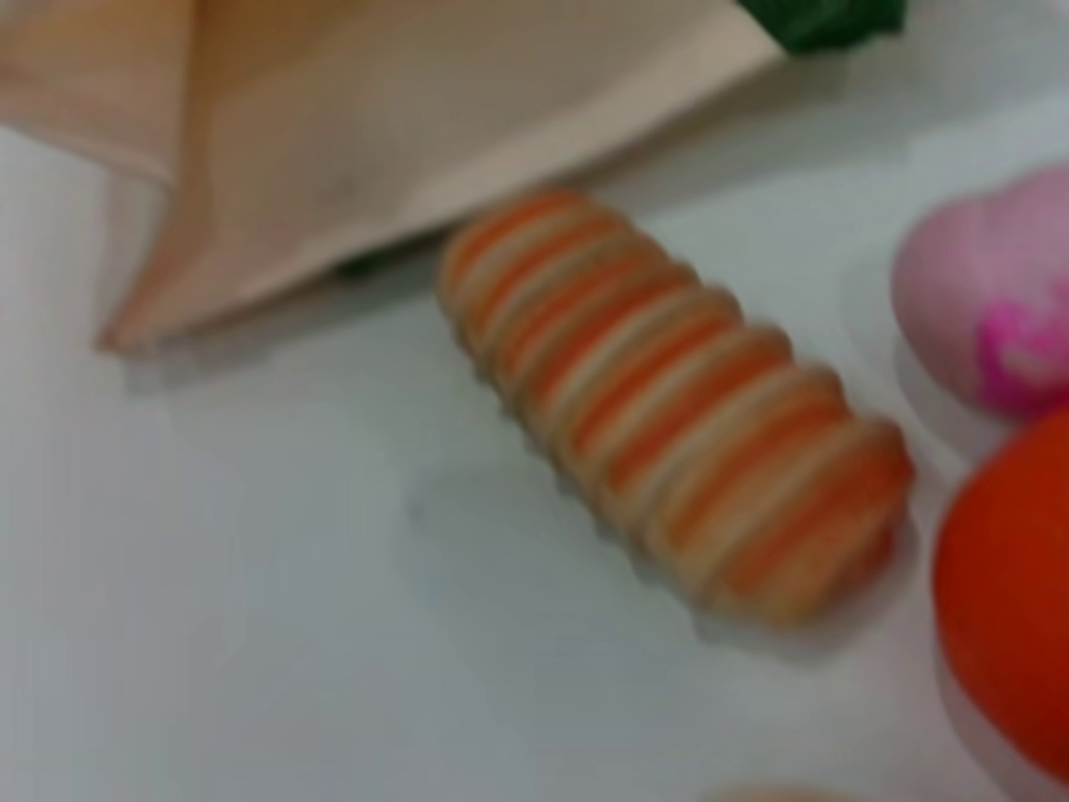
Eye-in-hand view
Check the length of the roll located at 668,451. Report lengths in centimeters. 14.3 centimeters.
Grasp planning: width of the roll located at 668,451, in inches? 2.4 inches.
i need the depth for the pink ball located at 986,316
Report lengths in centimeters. 22.9 centimeters.
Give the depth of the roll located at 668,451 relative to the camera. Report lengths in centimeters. 23.0 centimeters.
